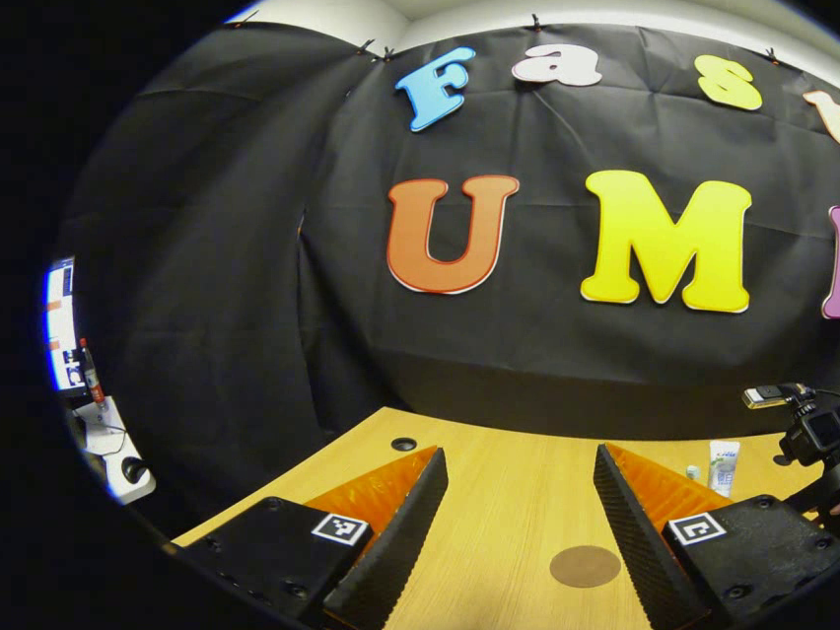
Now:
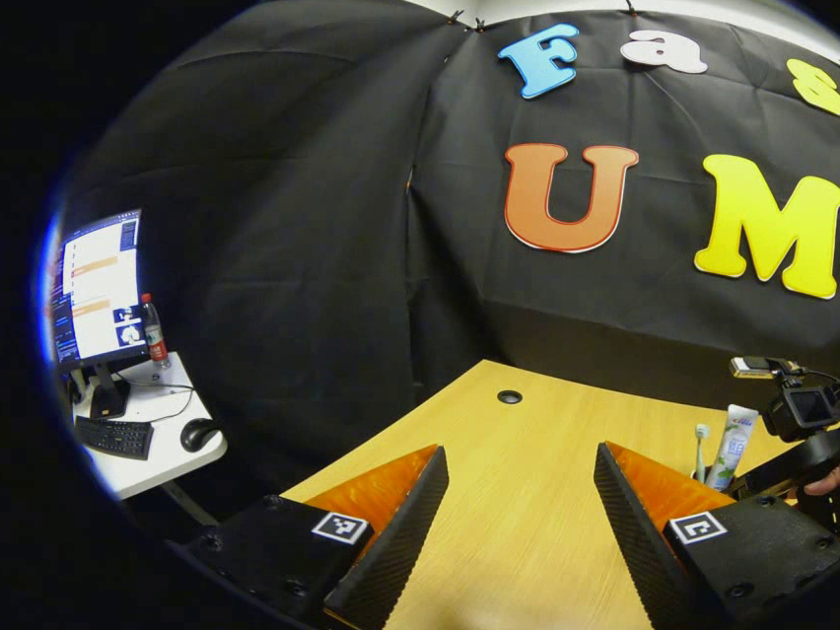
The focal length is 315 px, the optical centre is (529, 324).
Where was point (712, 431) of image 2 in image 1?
hidden
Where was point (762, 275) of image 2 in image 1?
[659, 297]
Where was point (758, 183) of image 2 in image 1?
[648, 197]
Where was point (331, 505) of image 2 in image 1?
on the gripper
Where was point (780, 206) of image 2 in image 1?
[674, 219]
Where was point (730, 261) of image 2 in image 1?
[620, 286]
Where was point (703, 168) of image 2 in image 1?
[586, 188]
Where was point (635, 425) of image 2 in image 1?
[537, 465]
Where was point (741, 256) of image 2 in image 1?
[633, 279]
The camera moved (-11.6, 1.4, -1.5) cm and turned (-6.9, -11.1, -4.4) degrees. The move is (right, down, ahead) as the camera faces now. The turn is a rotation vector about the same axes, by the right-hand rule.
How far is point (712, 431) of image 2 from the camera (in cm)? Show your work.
In image 1: hidden, so can't triangulate
Depth by eye ≈ 51.6 cm
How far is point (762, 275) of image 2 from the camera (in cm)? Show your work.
In image 1: (659, 297)
Lens distortion: too large to triangulate
Depth by eye ≈ 51.8 cm
